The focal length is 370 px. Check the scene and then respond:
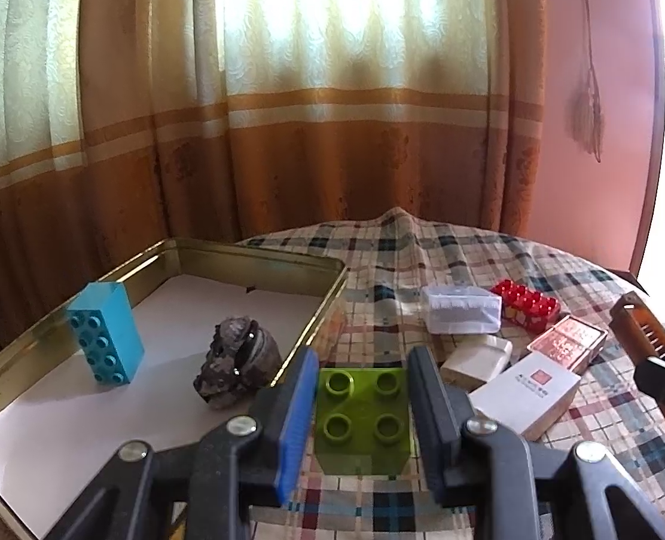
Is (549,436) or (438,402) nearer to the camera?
(438,402)

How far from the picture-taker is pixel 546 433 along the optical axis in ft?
0.582

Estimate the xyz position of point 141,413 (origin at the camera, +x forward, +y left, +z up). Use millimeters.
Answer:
(200, 125, -92)

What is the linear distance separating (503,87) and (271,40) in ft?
1.476

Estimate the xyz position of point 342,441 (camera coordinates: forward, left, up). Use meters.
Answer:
(0.100, -0.002, -0.051)

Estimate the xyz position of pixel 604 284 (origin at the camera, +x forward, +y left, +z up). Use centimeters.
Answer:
(30.2, -27.9, -1.6)

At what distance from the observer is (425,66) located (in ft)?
2.090

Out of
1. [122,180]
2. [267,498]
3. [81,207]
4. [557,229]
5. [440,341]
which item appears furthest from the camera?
[557,229]

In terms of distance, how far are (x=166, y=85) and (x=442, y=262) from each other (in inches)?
25.35

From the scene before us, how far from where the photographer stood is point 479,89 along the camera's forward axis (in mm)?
586

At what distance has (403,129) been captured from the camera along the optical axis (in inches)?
24.86

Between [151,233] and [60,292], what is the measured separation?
17.32 inches

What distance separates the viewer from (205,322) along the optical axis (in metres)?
0.293

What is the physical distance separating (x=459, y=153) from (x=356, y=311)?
48.8cm

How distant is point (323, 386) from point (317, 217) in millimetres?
626

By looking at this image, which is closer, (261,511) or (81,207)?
(261,511)

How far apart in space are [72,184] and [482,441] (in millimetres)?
942

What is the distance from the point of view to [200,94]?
620 mm

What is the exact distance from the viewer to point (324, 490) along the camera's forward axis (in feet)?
0.549

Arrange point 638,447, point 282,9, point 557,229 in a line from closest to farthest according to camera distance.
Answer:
1. point 638,447
2. point 282,9
3. point 557,229

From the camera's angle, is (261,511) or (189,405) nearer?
(261,511)

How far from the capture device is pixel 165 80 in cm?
62.5

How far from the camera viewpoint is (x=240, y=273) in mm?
338
